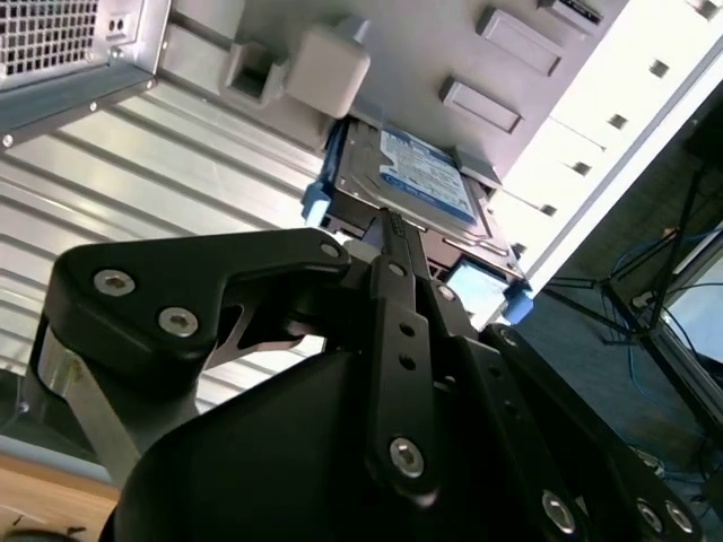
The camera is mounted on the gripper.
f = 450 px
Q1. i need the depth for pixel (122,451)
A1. Somewhere near 6.8 centimeters.

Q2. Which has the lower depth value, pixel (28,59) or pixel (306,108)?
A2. It looks like pixel (28,59) is nearer.

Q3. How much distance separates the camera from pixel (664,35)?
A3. That's 29.2 centimeters.

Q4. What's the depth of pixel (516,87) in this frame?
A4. Close to 30.4 centimeters.

